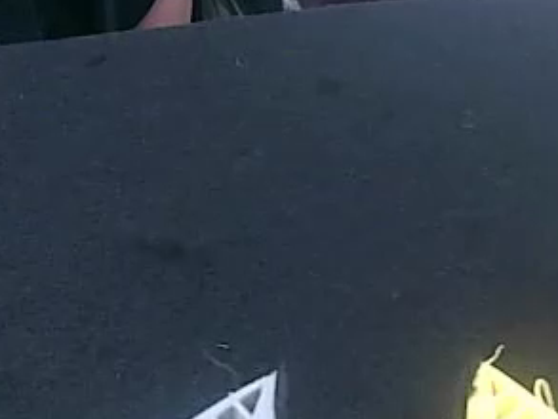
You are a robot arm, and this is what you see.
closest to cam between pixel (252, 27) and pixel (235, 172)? Pixel (235, 172)
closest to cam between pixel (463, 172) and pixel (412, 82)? Pixel (463, 172)
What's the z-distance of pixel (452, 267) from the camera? 0.315 m
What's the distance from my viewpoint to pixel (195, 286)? 0.309 m
